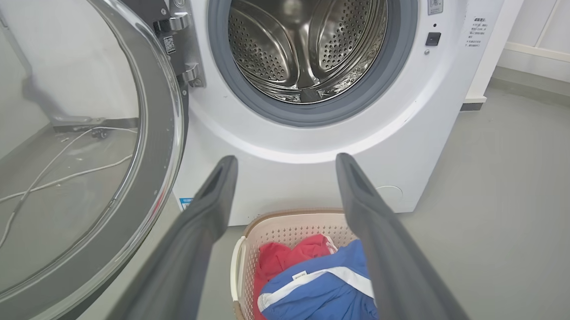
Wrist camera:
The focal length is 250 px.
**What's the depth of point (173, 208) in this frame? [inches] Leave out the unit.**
28.4

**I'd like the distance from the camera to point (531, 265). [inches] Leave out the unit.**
22.4

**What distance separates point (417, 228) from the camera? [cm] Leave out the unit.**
66.6

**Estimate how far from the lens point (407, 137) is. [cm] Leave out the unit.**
50.5

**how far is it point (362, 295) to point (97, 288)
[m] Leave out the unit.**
0.395

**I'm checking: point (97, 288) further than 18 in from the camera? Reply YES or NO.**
NO

